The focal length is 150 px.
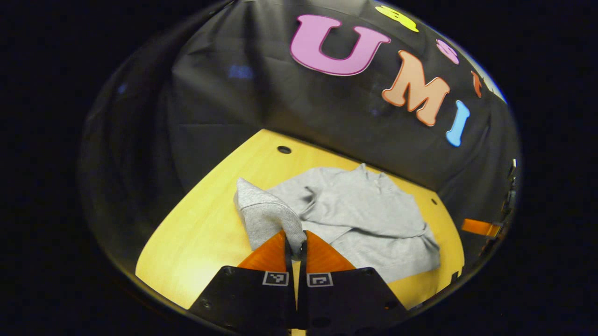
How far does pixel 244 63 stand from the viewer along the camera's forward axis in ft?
1.237

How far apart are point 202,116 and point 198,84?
15.0 cm

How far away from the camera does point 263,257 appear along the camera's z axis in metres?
0.088

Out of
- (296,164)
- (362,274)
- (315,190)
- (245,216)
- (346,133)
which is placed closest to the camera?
(362,274)

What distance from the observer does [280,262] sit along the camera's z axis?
0.084 m

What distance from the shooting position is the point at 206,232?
207 millimetres

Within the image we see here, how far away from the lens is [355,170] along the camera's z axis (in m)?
0.538

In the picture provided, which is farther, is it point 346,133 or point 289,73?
point 346,133

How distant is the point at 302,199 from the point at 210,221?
21.2 cm

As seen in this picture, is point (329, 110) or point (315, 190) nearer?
point (315, 190)

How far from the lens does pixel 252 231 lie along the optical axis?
0.153 m

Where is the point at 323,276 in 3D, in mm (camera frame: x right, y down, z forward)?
(14, 66, 63)

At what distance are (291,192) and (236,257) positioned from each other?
0.689 feet

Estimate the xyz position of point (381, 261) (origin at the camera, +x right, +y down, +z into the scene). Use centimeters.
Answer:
(18.9, 23.3, 24.3)

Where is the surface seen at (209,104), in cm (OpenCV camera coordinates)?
(-33.4, -28.5, 43.1)

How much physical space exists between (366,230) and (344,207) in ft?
0.295

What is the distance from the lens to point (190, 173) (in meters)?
0.564

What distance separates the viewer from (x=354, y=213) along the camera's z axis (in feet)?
1.204

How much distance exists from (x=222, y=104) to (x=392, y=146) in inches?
27.66

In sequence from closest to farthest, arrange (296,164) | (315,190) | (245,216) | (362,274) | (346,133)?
(362,274) < (245,216) < (315,190) < (296,164) < (346,133)

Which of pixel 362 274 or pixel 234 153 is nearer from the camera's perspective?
pixel 362 274

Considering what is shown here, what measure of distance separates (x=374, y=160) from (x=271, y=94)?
52.4 centimetres

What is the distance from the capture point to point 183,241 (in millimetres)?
171
